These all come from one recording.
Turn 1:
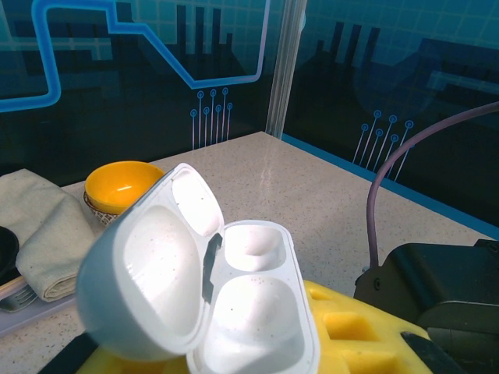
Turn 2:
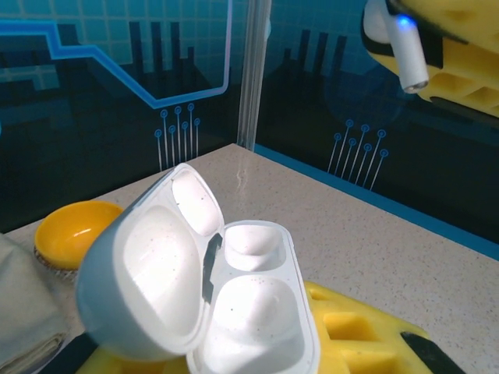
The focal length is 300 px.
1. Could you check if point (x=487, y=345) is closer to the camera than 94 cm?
Yes.
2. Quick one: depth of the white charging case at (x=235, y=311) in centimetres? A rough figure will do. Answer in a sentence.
The white charging case at (x=235, y=311) appears at a camera distance of 6 cm.
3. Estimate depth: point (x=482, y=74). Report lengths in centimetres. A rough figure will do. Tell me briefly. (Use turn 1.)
The distance from the camera to point (x=482, y=74) is 54 cm.
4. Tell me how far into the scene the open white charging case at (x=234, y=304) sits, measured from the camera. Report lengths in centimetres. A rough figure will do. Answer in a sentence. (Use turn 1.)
Seen from the camera, the open white charging case at (x=234, y=304) lies at a depth of 6 cm.
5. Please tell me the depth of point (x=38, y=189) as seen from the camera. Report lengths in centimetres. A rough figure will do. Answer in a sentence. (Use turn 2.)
Relative to the camera, point (x=38, y=189) sits at a depth of 49 cm.
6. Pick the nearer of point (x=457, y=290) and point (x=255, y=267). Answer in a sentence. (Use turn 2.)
Comparing point (x=457, y=290) with point (x=255, y=267), the nearer to the camera is point (x=255, y=267).
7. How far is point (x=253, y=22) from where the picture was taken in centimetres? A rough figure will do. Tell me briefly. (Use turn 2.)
The range from the camera to point (x=253, y=22) is 70 cm.
